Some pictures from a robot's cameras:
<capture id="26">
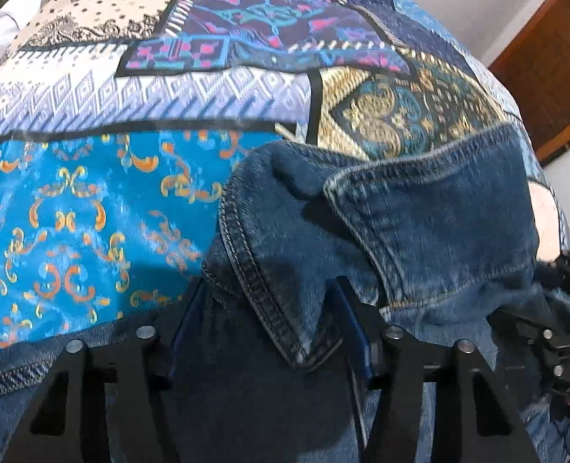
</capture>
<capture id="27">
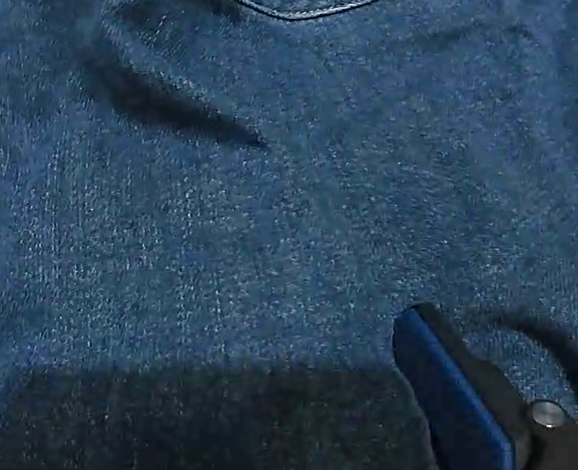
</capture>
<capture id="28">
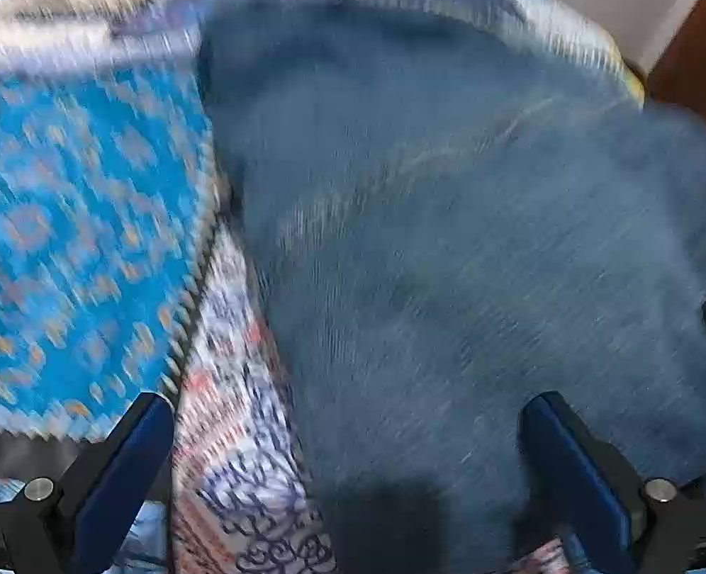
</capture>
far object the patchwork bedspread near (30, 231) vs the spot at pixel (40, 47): The spot at pixel (40, 47)
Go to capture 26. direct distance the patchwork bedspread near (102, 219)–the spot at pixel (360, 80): 171 mm
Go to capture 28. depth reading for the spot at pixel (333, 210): 150 mm
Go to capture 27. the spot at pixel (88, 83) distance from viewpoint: 113 mm
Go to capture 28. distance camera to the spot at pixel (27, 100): 240 mm
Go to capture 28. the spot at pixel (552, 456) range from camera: 93 mm
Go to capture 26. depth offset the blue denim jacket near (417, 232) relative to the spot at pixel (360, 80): -25 mm
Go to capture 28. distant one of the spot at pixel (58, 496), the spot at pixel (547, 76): The spot at pixel (547, 76)
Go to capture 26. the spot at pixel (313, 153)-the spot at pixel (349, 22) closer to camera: The spot at pixel (313, 153)
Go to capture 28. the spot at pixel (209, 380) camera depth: 192 mm
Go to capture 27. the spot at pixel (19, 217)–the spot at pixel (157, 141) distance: 40 mm
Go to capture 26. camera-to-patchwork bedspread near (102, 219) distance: 109 mm
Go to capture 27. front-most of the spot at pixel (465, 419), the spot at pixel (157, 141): The spot at pixel (465, 419)
